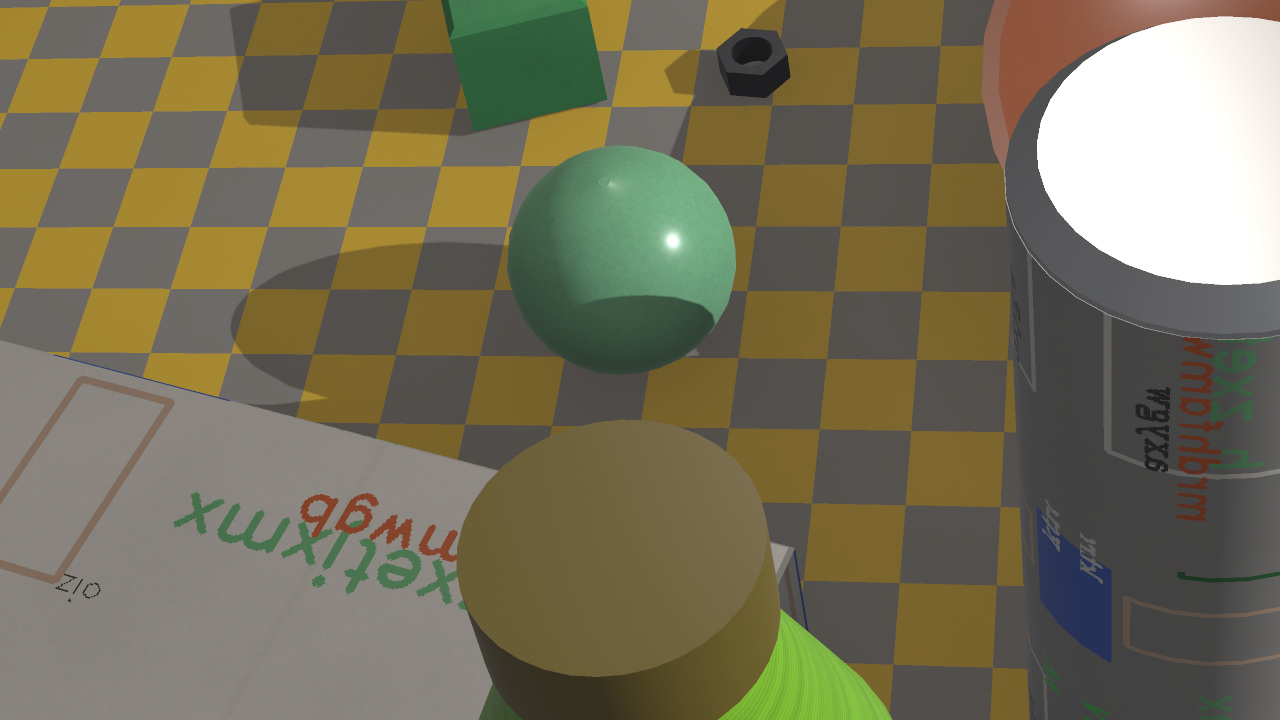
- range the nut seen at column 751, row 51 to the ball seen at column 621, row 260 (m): 0.093
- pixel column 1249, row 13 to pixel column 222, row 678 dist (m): 0.238
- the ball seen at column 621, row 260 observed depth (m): 0.444
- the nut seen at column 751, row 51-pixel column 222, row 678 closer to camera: pixel column 222, row 678
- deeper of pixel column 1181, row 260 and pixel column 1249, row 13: pixel column 1249, row 13
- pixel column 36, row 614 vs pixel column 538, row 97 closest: pixel column 36, row 614
